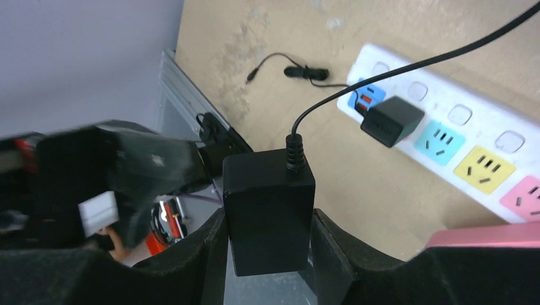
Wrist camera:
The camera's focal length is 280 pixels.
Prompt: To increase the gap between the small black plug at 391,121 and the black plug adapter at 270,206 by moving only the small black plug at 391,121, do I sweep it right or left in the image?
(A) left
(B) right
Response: (B) right

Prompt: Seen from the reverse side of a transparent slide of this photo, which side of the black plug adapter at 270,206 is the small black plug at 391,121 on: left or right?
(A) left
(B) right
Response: (A) left

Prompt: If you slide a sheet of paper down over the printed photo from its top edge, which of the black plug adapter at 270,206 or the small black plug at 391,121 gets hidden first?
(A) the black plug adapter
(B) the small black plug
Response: (B) the small black plug

